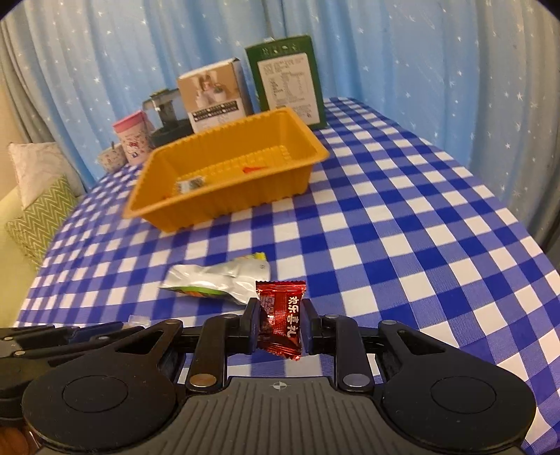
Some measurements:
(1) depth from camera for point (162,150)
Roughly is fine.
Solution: Its depth is about 43 cm.
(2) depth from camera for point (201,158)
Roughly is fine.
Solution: Its depth is about 45 cm.
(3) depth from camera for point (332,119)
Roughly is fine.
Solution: Its depth is about 54 cm.
